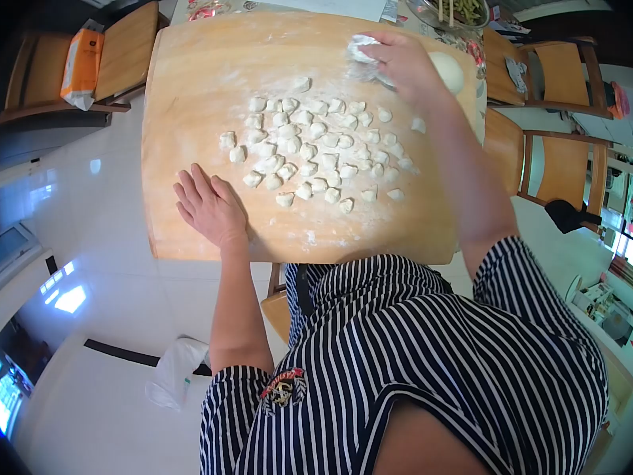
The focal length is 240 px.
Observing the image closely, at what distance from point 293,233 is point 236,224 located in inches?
4.45

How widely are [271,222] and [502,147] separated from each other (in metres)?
1.02

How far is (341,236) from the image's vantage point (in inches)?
19.01

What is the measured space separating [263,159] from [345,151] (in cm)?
14.8

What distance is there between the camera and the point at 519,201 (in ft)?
2.68

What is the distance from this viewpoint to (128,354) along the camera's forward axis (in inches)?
43.49

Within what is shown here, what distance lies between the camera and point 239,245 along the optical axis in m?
0.40

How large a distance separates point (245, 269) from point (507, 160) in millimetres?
1117

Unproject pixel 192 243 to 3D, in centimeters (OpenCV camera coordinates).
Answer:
(-26.2, 1.0, 46.4)

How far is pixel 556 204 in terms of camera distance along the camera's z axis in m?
0.67

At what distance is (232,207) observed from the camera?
1.334 feet

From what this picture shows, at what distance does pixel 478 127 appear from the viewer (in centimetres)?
45.5

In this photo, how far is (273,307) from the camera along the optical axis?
941mm

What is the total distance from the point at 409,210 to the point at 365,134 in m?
0.18

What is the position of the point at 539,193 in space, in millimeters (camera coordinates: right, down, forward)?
(1031, -217, 752)

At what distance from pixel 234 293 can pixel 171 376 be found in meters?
1.16

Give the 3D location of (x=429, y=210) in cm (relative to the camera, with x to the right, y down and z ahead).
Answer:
(23.6, -5.8, 47.0)

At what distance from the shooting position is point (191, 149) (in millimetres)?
392
